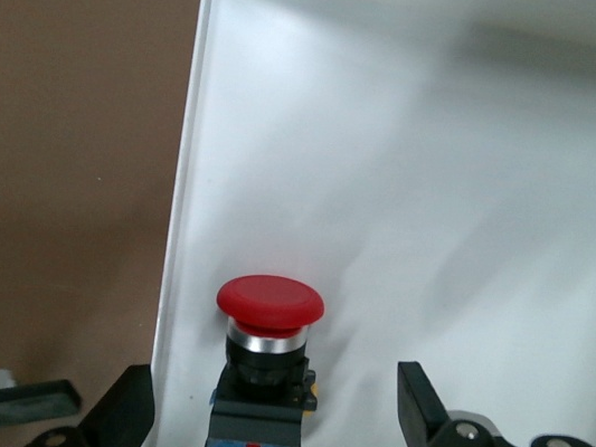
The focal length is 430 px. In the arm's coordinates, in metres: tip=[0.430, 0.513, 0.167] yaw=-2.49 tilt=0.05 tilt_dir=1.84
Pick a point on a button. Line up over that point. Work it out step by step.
Button: pixel (267, 361)
Spot straight below the gripper: (279, 339)
Offset right in the picture ~ -0.005 m
Offset up in the picture ~ -0.010 m
Picture right, in the arm's axes = (cos(yaw), sin(yaw)) = (cos(-2.49), sin(-2.49)) = (-0.795, -0.606)
Picture up, in the arm's axes = (-sin(yaw), cos(yaw)) = (0.606, -0.795)
Move = offset right * picture right + offset up * picture up = -0.005 * (-0.795, -0.606) + (-0.010) * (0.606, -0.795) = (-0.002, 0.011) m
New position = tip + move = (0.430, 0.513) + (-0.002, 0.011) = (0.428, 0.524) m
Length of the move = sqrt((-0.002)**2 + 0.011**2) = 0.011 m
Lined up before the move (within 0.02 m)? 0.011 < 0.02, so yes
